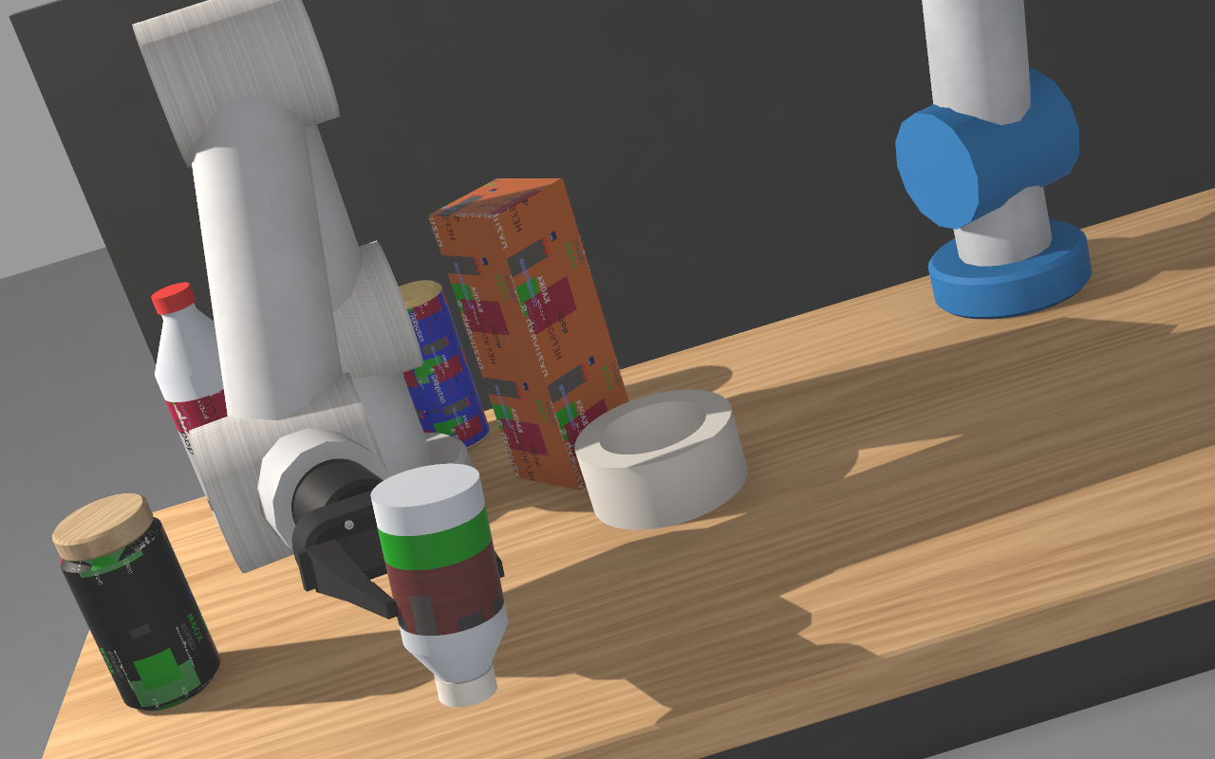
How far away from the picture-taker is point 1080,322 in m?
1.162

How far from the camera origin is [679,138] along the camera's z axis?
1564mm

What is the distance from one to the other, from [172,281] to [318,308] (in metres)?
0.626

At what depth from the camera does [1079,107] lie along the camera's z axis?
160.2 cm

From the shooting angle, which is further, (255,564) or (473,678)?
(255,564)

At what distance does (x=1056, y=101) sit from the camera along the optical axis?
1.181m

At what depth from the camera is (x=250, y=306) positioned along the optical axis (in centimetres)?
96.6

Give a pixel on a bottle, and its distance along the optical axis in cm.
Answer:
(443,576), 75.0 cm

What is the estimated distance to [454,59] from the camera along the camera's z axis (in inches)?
59.45

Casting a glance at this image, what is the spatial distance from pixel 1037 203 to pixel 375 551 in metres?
0.615

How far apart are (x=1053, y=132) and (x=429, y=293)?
48.5 centimetres

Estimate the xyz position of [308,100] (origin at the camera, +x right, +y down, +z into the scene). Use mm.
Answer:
(-190, -178, 1002)

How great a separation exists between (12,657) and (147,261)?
1502mm

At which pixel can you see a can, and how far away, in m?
(442, 369), 1.224 m

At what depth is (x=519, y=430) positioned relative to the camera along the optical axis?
1.151m

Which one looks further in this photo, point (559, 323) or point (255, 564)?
point (559, 323)

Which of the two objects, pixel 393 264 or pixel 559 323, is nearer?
pixel 559 323

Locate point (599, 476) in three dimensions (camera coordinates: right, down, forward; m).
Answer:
(-0.005, 0.065, 1.055)

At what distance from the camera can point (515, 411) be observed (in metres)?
1.143
